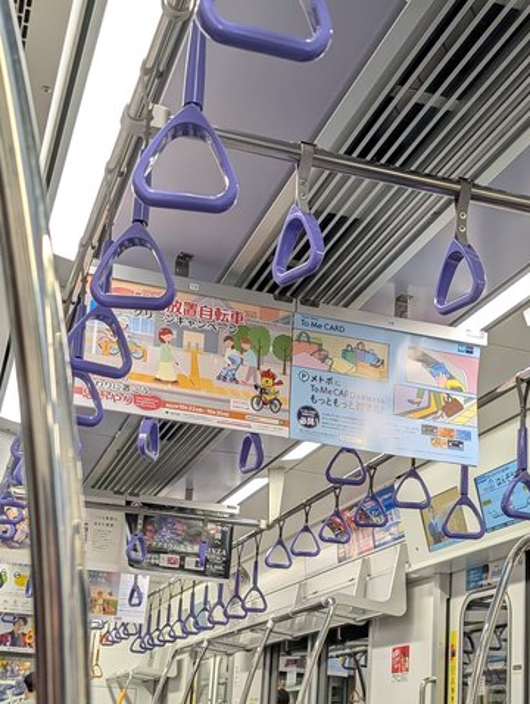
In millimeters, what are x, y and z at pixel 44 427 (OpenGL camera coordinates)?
(-138, -49, -694)

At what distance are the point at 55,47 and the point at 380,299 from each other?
176 cm

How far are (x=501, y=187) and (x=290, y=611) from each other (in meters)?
4.31

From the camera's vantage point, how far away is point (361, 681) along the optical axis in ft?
25.5

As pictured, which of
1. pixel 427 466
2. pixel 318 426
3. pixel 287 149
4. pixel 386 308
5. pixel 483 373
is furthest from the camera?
pixel 427 466

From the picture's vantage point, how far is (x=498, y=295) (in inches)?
183

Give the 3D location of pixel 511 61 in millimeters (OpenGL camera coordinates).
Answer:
(686, 797, -3104)

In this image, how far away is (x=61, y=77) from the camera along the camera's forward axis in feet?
11.6

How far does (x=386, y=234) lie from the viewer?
4171mm

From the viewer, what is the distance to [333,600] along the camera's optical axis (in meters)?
6.85

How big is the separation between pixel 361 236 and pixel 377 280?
32cm

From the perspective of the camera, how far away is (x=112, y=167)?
329cm

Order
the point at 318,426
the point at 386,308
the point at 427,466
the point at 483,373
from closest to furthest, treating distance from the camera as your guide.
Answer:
the point at 318,426 < the point at 386,308 < the point at 483,373 < the point at 427,466

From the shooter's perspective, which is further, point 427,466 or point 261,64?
point 427,466

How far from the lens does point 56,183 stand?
13.4 ft

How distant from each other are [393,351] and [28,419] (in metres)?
3.62

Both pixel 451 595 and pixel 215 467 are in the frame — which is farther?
pixel 215 467

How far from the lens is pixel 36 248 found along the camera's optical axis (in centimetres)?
72

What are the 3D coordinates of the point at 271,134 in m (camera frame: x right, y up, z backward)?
(0.03, 0.71, -3.71)

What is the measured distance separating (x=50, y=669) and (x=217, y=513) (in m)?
7.61

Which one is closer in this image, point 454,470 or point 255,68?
point 255,68

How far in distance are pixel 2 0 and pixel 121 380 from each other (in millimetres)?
3161

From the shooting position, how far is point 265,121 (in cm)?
364
